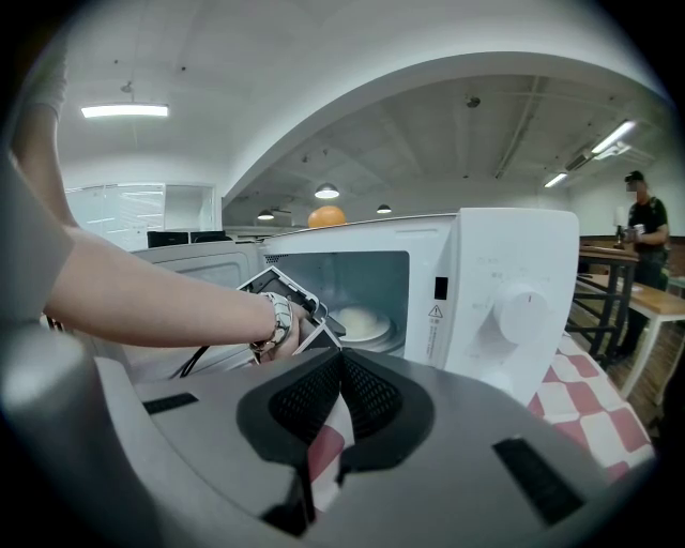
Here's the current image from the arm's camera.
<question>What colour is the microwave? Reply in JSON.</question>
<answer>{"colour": "white"}</answer>
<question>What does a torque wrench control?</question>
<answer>How tightly a bolt is turned</answer>
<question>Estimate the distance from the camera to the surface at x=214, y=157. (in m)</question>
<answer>approx. 2.07 m</answer>
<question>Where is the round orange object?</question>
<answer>The round orange object is on top of the microwave.</answer>
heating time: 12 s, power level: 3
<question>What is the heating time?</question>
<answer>The heating time is 12 seconds.</answer>
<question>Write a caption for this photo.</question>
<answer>An arm reaches toward an open microwave in a bright room, seen from a gripper's camera.</answer>
